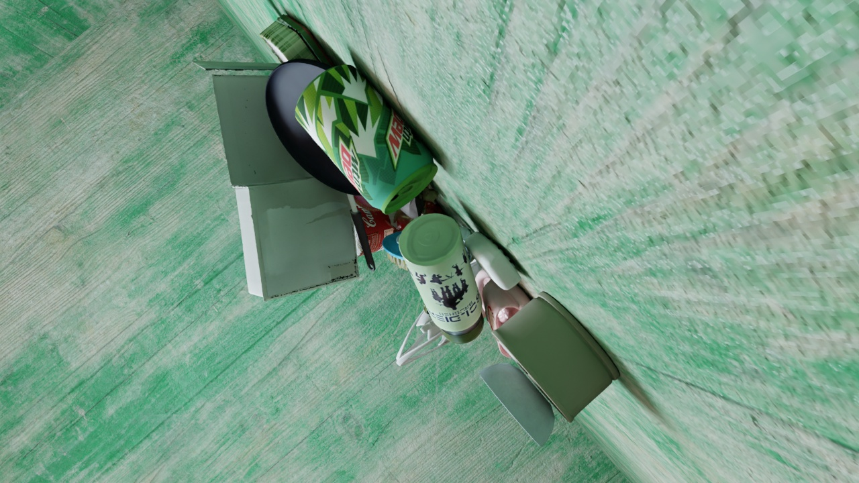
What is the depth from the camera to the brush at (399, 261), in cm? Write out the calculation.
Edge pixels: (382, 241), (476, 270)
Actual span across the view: about 14.0 cm
Apparent span = sqrt((476 - 382)^2 + (270 - 241)^2) = 98 px
Focal length: about 620 px
Depth = focal length * actual span / apparent span = 620 * 14.0 / 98 = 88.6 cm
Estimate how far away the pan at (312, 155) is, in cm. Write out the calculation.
Edge pixels: (319, 62), (369, 269)
Actual span across the view: about 29.2 cm
Apparent span = sqrt((369 - 319)^2 + (269 - 62)^2) = 213 px
Depth = focal length * actual span / apparent span = 620 * 29.2 / 213 = 85.0 cm
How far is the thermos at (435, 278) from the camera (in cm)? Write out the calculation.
Edge pixels: (419, 216), (472, 340)
Actual span across the view: about 17.8 cm
Apparent span = sqrt((472 - 419)^2 + (340 - 216)^2) = 135 px
Depth = focal length * actual span / apparent span = 620 * 17.8 / 135 = 81.7 cm
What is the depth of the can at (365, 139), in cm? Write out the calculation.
Edge pixels: (314, 78), (415, 196)
Actual span across the view: about 16.2 cm
Apparent span = sqrt((415 - 314)^2 + (196 - 78)^2) = 155 px
Depth = focal length * actual span / apparent span = 620 * 16.2 / 155 = 64.8 cm
